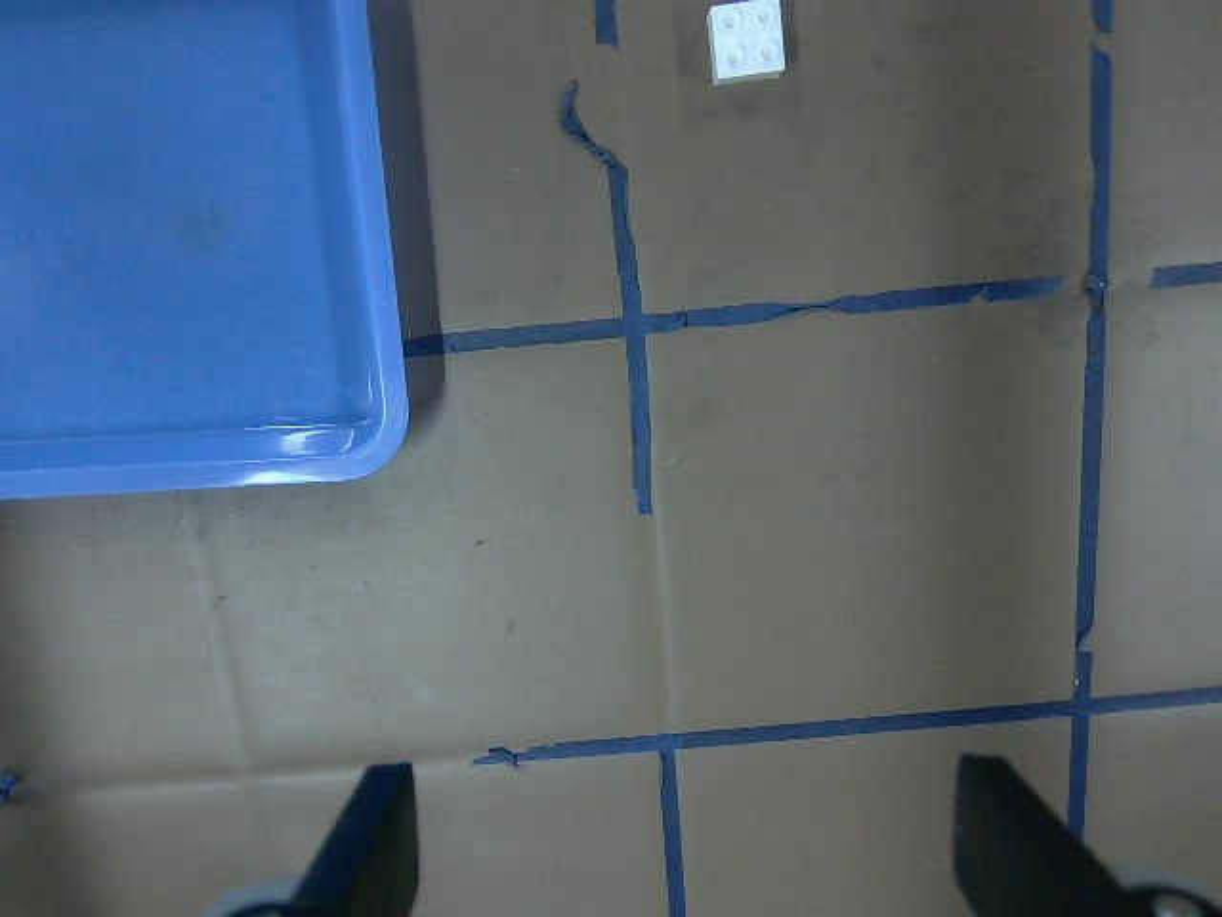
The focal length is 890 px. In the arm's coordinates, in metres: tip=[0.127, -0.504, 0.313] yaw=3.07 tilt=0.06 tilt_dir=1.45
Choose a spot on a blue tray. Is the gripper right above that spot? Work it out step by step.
Blue tray: pixel (201, 310)
Going straight down, the gripper lands at: (640, 467)
Gap right in the picture: about -0.225 m
Gap up in the picture: about 0.088 m
Picture right, in the arm's axes = (cos(yaw), sin(yaw)) = (cos(3.07), sin(3.07)) = (-0.997, 0.072)
Picture up, in the arm's axes = (-sin(yaw), cos(yaw)) = (-0.072, -0.997)
Move = gap right * picture right + gap up * picture up = -0.225 * (-0.997, 0.072) + 0.088 * (-0.072, -0.997) = (0.218, -0.104) m
New position = tip + move = (0.127, -0.504) + (0.218, -0.104) = (0.345, -0.608) m
Distance to move = sqrt(0.218^2 + (-0.104)^2) = 0.242 m
Lined up (within 0.02 m)? 0.242 >= 0.02, so no
